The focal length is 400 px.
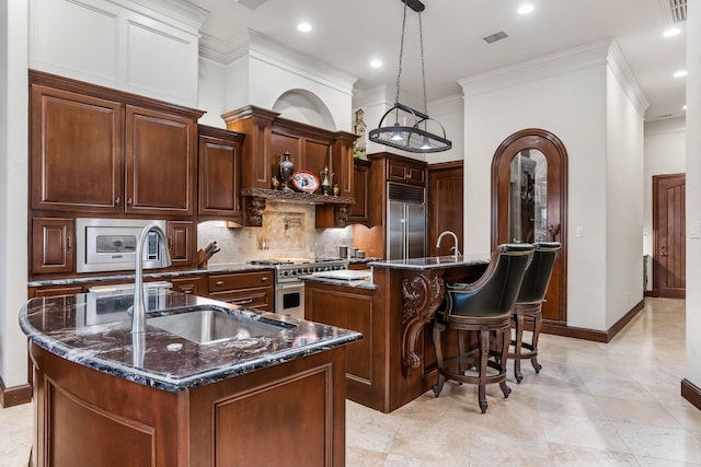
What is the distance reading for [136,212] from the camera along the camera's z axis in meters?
3.57

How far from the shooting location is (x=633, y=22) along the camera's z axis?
13.8ft

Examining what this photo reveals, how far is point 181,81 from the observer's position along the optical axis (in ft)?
13.0

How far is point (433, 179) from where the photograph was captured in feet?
21.6

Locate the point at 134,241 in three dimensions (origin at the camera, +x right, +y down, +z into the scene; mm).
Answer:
(-1920, 68, 3582)

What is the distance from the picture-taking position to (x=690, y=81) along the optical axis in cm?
309

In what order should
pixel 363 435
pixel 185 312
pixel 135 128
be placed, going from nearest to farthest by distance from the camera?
pixel 185 312 → pixel 363 435 → pixel 135 128

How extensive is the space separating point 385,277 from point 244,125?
2717mm

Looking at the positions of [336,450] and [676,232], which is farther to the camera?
[676,232]

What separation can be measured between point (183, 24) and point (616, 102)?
5.10m

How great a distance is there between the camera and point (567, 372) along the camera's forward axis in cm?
363

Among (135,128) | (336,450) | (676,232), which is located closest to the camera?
(336,450)

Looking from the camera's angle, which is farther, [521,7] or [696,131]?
[521,7]

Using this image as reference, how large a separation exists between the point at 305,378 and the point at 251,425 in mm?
213

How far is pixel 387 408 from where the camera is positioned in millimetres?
2793

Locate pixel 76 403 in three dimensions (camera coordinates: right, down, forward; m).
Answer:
(-0.84, 0.52, 1.24)

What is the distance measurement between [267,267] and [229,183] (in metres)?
1.02

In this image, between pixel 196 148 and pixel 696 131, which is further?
pixel 196 148

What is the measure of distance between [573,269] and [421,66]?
3.22m

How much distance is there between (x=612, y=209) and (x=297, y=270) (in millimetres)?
3861

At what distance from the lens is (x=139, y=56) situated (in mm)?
3650

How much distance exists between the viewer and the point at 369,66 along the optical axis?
5355 millimetres

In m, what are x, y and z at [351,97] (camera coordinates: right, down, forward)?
(0.01, -1.95, 5.79)
